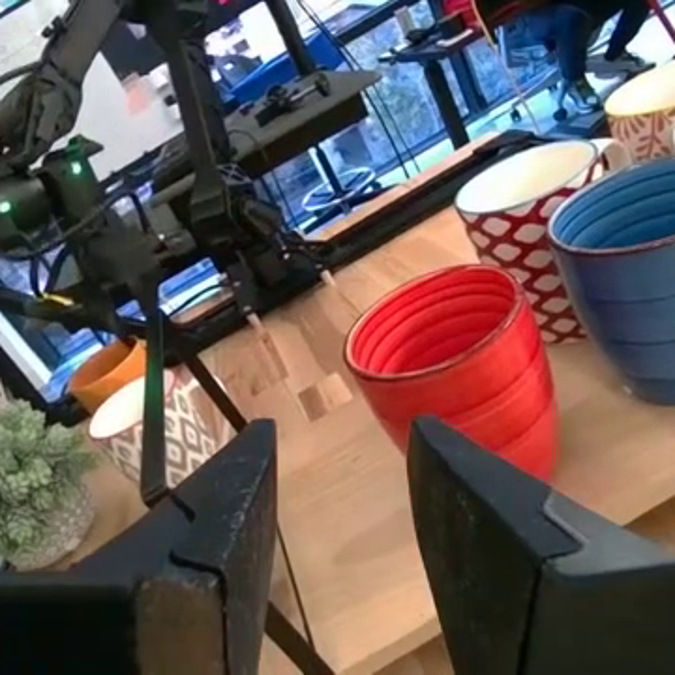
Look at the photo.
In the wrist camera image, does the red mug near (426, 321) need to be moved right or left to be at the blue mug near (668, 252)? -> right
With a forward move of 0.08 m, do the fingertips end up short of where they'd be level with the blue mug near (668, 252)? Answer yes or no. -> yes
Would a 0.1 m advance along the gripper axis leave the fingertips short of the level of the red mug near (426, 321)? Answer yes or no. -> yes
